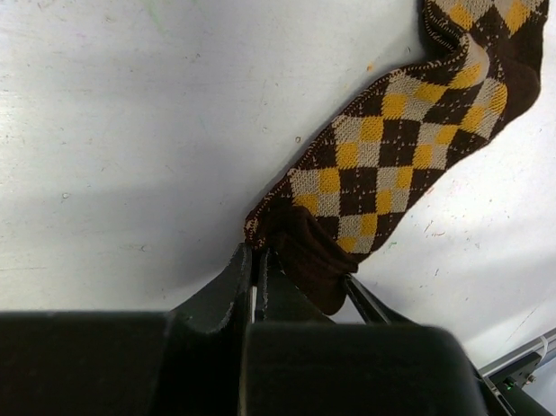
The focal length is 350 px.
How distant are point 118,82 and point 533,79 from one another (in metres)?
0.189

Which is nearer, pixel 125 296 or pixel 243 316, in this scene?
pixel 243 316

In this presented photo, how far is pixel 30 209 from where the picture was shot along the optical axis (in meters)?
0.109

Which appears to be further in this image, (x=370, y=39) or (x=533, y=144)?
(x=533, y=144)

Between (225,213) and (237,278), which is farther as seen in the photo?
(225,213)

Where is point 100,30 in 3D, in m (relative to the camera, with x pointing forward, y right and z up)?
(0.098, -0.050, 0.050)

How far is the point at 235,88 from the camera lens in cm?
12.4

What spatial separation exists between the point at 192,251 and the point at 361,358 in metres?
0.122

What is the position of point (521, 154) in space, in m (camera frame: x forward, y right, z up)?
(0.242, 0.167, 0.036)

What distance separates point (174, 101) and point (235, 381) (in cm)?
8.9

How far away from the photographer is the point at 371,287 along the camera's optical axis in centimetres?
22.4

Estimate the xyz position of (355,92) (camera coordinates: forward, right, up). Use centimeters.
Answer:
(15.1, 3.3, 4.9)

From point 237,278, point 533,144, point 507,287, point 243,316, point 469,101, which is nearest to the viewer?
point 243,316

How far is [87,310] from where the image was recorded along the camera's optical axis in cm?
13.4

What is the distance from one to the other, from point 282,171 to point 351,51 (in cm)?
5.5

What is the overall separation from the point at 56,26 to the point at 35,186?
0.154ft

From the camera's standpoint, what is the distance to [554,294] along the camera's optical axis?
16.91 inches

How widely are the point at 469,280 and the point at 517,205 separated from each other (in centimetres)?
7.1

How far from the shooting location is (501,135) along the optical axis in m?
0.219

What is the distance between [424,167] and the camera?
17.9cm

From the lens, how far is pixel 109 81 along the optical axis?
0.343 ft

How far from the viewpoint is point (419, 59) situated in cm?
16.0

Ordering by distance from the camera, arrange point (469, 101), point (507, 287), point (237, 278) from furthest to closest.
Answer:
point (507, 287) → point (469, 101) → point (237, 278)
